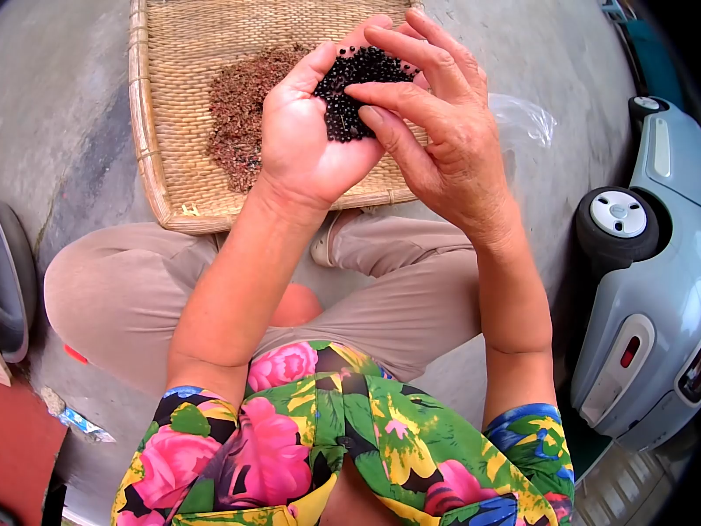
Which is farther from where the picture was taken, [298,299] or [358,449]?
[298,299]

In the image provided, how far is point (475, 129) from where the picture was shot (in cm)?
11.4

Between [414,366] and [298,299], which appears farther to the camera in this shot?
[298,299]

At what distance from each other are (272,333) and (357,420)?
21.8 cm

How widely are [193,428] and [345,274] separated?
531mm

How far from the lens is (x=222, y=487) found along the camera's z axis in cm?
11.2

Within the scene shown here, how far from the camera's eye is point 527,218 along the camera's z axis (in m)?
0.90

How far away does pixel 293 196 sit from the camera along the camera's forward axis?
6.43 inches

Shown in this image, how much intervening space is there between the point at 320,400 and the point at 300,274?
43.6 centimetres

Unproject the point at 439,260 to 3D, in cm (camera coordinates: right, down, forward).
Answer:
(11.0, -0.3, 32.4)

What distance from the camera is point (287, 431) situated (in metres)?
0.17

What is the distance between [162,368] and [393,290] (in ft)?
0.96

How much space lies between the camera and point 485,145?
0.12 m

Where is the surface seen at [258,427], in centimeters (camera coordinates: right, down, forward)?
(-6.6, 12.3, 16.7)

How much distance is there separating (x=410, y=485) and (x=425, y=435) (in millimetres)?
53

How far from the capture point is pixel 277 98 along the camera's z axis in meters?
0.13

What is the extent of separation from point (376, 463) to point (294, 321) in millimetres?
377

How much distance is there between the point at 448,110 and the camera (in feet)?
0.38

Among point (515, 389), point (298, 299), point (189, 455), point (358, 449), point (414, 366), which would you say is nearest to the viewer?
point (189, 455)

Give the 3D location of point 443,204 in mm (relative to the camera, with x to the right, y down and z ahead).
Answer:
(56, -34, 151)

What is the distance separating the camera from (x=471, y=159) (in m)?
0.12

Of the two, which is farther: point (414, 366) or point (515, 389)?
point (414, 366)

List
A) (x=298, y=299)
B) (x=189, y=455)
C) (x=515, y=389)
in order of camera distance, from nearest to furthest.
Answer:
(x=189, y=455) → (x=515, y=389) → (x=298, y=299)
